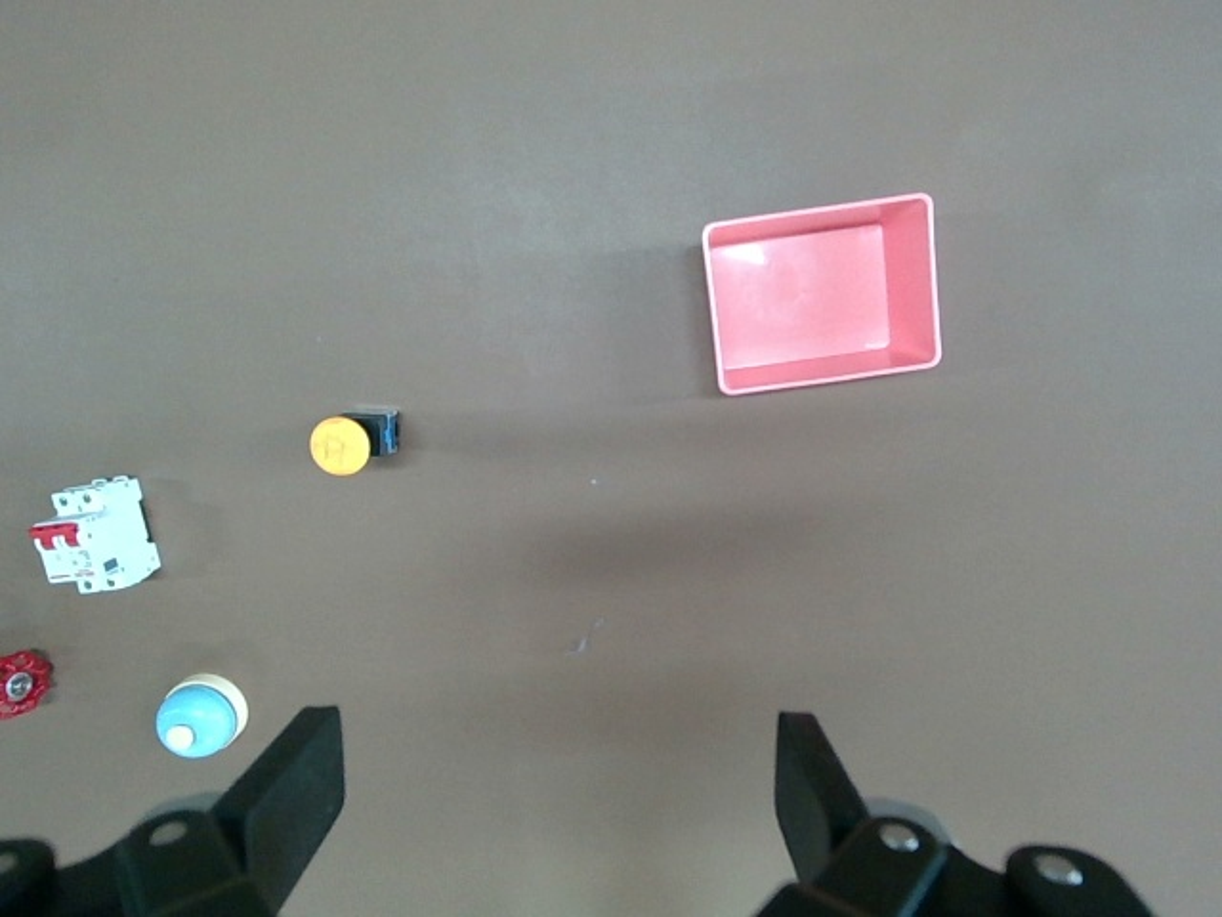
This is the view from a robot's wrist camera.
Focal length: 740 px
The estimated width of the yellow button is 40 mm.
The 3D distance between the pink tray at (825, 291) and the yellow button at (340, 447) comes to 354 mm.
